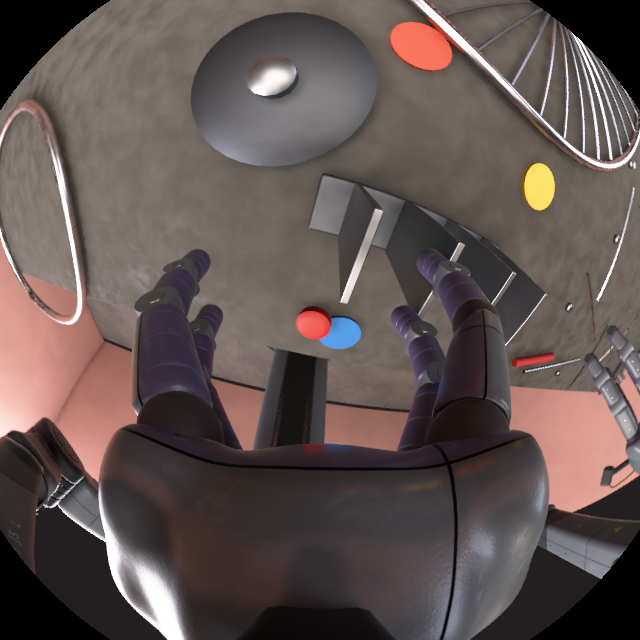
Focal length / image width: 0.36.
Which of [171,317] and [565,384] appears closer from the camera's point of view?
[171,317]

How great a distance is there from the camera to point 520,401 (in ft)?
5.304

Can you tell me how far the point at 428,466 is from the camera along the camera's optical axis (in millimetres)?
30

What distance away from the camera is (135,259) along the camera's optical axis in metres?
0.291

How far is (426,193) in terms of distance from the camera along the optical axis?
0.725 ft

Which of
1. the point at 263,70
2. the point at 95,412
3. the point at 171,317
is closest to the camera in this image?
the point at 171,317

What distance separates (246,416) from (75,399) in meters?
1.746

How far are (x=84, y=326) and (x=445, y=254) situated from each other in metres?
2.650

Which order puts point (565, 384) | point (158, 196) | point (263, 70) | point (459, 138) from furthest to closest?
point (565, 384), point (158, 196), point (459, 138), point (263, 70)

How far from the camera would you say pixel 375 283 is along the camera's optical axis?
308mm

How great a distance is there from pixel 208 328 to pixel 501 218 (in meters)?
0.357

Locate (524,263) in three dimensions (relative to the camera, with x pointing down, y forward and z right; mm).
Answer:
(-90, 257, 325)

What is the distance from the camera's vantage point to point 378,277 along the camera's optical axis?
30.2 cm

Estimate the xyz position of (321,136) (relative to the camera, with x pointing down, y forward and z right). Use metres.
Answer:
(-0.182, 0.178, 0.001)

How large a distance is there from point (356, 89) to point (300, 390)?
0.845 metres

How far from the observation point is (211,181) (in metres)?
0.222

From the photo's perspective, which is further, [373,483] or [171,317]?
[171,317]

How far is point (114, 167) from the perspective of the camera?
18.6 centimetres

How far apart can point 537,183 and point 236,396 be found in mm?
2115

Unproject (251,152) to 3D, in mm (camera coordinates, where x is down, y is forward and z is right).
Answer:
(-175, 190, -72)

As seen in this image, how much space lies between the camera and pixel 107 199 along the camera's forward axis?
216 mm

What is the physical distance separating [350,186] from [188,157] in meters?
0.200

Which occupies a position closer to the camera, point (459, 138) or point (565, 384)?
point (459, 138)
